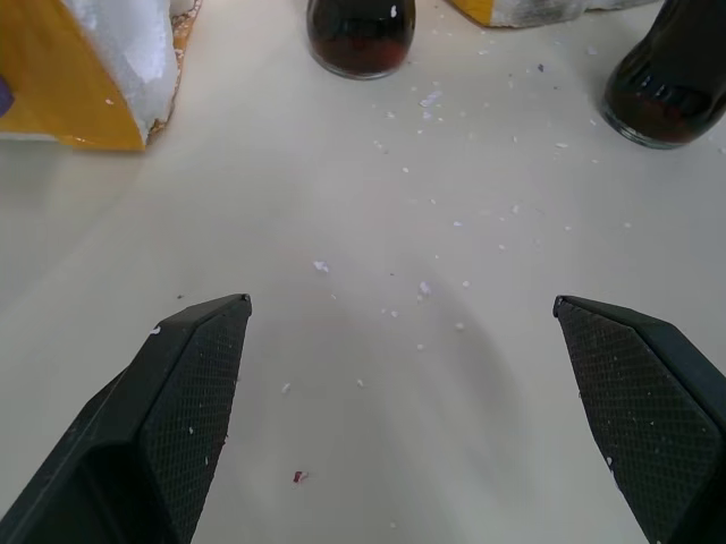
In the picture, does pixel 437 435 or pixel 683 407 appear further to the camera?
pixel 437 435

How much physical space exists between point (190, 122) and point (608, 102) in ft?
0.699

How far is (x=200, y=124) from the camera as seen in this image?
0.215m

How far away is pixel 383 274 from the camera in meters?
0.178

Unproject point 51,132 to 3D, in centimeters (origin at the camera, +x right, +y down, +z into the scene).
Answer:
(-13.4, -6.1, 19.1)

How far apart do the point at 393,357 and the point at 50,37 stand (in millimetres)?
165

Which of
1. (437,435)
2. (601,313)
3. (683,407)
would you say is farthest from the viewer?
(437,435)

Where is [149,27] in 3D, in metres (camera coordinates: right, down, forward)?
(-0.097, -0.112, 0.201)

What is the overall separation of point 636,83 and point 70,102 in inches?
10.07

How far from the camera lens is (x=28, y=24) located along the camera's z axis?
0.494 ft

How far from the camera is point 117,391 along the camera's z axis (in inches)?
2.49

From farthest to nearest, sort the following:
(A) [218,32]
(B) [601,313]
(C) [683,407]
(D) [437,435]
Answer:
(A) [218,32], (D) [437,435], (B) [601,313], (C) [683,407]

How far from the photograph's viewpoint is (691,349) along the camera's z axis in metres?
0.071

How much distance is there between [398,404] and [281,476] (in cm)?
4.4

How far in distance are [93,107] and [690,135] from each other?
277mm

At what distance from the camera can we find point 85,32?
15.7 centimetres

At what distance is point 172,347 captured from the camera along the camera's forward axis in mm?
70

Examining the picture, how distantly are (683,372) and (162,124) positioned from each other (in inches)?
8.55

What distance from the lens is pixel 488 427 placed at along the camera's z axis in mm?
151

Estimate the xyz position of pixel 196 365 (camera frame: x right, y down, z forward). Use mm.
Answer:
(-27, 15, 73)

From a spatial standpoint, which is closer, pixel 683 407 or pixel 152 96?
pixel 683 407

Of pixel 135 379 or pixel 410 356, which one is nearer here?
pixel 135 379

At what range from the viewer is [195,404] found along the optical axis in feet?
0.233
